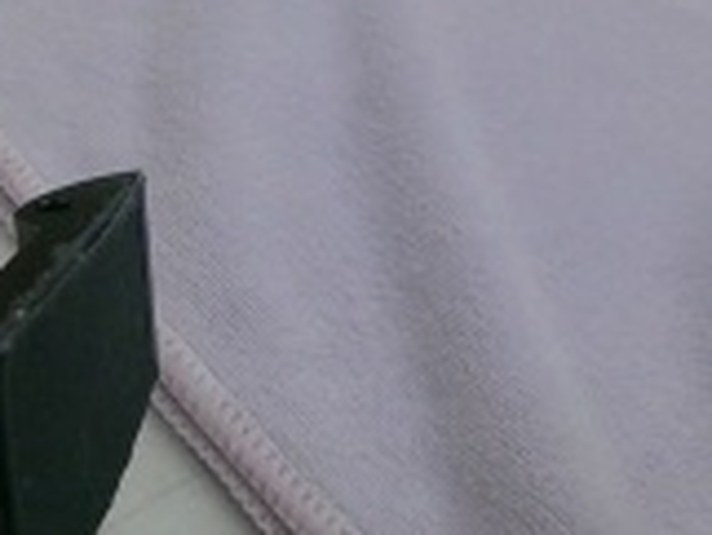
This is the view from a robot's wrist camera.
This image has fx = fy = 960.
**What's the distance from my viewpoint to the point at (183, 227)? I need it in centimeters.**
19.0 centimeters.

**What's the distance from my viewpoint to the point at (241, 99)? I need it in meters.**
The point at (241, 99) sits about 0.222 meters away.

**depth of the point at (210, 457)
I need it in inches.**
Depth: 6.2 inches.

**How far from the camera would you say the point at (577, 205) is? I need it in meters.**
Maybe 0.229 meters.

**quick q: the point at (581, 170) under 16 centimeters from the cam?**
No

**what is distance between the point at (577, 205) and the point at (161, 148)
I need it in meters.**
Close to 0.098 meters.

